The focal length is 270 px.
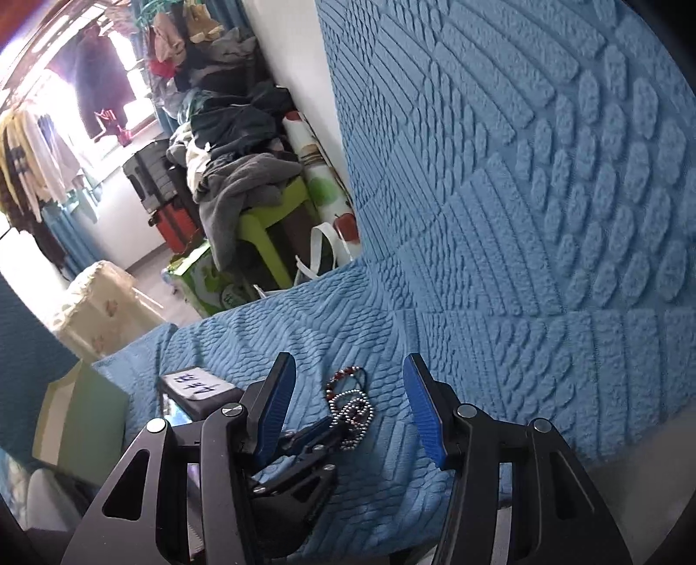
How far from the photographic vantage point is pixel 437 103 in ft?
0.32

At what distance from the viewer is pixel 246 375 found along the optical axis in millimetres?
299

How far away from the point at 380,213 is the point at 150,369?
424mm

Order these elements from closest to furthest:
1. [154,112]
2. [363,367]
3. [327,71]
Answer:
[363,367]
[327,71]
[154,112]

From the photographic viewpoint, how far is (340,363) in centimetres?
28.5

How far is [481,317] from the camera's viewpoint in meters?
0.13

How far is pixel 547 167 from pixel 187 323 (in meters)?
1.34

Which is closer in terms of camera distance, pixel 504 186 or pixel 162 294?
pixel 504 186

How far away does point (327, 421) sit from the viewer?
0.21 meters

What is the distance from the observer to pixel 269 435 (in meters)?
0.07

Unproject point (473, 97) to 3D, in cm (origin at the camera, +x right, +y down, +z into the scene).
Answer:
(4.9, -7.3, 7.3)

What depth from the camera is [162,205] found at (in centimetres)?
125.2

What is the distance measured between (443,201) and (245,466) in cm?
14.6

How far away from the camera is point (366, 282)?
364 millimetres

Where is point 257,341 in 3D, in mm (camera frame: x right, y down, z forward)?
(-117, 68, 335)

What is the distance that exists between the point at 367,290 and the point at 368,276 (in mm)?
24

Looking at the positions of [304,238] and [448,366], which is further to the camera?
[304,238]
